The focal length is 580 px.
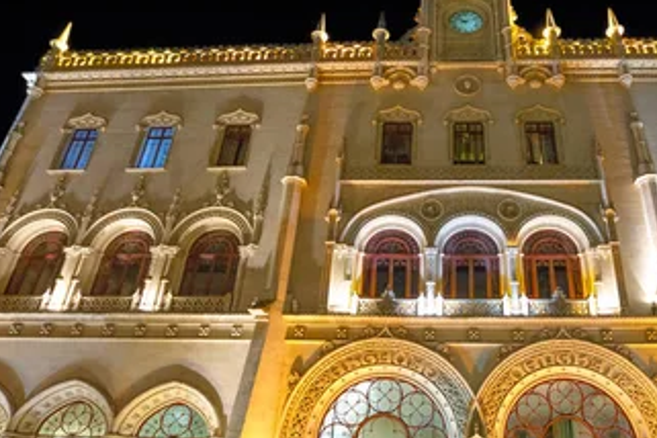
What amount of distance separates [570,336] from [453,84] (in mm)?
11187

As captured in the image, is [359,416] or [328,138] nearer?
[359,416]

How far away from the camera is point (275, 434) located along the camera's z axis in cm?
1711

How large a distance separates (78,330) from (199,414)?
4813mm

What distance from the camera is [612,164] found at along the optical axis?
769 inches

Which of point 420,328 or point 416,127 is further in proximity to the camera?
point 416,127

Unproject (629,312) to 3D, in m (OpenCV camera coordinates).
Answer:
(9.22, 2.88, 16.52)

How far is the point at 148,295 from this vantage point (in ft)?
66.2

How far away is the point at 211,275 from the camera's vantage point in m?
20.6

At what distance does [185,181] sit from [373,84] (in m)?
8.12

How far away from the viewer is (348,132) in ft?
73.3

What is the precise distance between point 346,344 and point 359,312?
123 cm

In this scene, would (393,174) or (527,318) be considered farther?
(393,174)

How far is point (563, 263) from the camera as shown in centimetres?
1859

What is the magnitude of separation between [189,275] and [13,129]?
33.5 feet

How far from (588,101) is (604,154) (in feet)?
8.92

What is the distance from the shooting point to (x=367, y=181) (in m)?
20.9

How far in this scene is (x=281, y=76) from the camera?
79.4 ft

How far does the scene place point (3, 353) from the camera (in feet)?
66.5

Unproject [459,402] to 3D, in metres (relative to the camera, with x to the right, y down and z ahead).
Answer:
(3.83, 5.28, 16.48)

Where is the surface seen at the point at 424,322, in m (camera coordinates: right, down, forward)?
(3.02, 3.17, 17.65)
